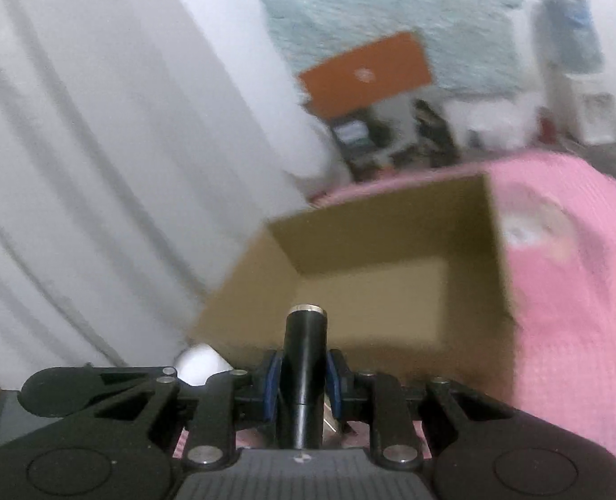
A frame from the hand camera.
Need the closer of point 450,143 and point 444,44 to the camera. Reply in plain English.
Point 450,143.
Tell me how far into the scene point 291,136 sits, measured from the camera. Use metres. Reply in plain English.
Around 1.55 meters.
Based on this photo, what's the distance between point 450,143 and point 164,294 (metres)? Reply in plain English.
Just about 1.20 meters.
What's the depth to point 466,24 (metres)? Reply in plain English.
Its depth is about 1.17 meters.
What distance is point 91,196 from the camera at (metres)? Reply in plain English.
I'd estimate 1.01 meters.
Could you check if point 164,294 is closer to the camera than 0.5 meters?
no
Work out how far point 193,123 is from the camera's viewpoint. Use metres. Reply in plain English.
Somewhere near 1.35 meters.
